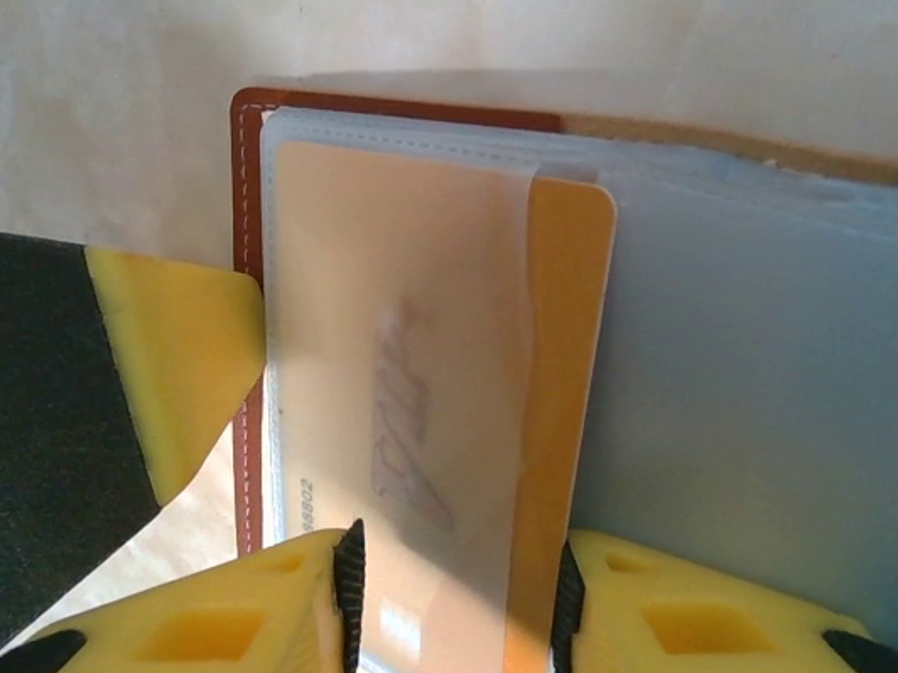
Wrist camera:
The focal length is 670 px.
**Is my end effector aligned on the orange card at 571,338 inside 20 mm?**
no

**Checking: how far is the orange card at 571,338 from my camera right now?**
That's 79 mm.

